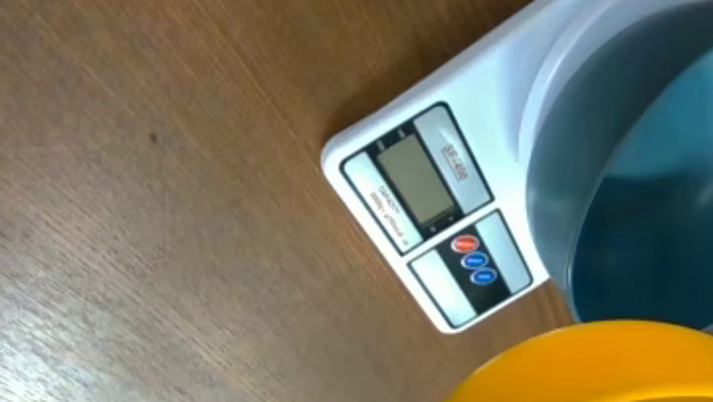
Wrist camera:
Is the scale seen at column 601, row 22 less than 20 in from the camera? yes
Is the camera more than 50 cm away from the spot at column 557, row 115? no
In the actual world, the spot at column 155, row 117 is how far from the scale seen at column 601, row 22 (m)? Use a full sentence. The segment joining the spot at column 155, row 117 and the scale seen at column 601, row 22 has a length of 0.191 m.
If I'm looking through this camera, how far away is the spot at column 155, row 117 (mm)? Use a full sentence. In this image, the depth of the spot at column 155, row 117 is roughly 266 mm.
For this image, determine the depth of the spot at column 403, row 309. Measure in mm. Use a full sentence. The range from the camera to the spot at column 403, row 309 is 370 mm.
